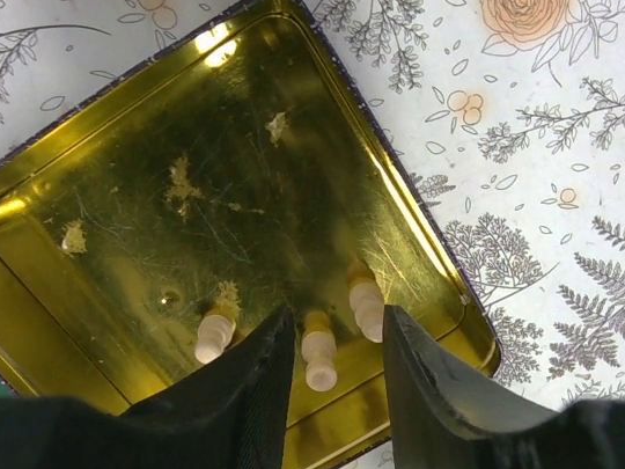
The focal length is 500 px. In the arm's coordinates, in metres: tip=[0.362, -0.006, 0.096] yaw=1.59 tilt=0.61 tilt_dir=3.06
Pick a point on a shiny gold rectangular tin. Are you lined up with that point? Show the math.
Shiny gold rectangular tin: pixel (213, 181)
Going straight down, the gripper lands at: (329, 245)
Gap right in the image ≈ -0.051 m
Gap up in the image ≈ 0.032 m
Image right, in the arm's axes = (cos(yaw), sin(yaw)) = (cos(1.59), sin(1.59)) = (-0.019, 1.000)
Image up, in the arm's axes = (-sin(yaw), cos(yaw)) = (-1.000, -0.019)
Move = gap right × image right + gap up × image up = -0.051 × (-0.019, 1.000) + 0.032 × (-1.000, -0.019) = (-0.031, -0.052) m
Target = tip + move = (0.362, -0.006) + (-0.031, -0.052) = (0.331, -0.058) m
Length of the move = √((-0.031)² + (-0.052)²) = 0.061 m
Lined up (within 0.02 m)? 0.061 ≥ 0.02, so no
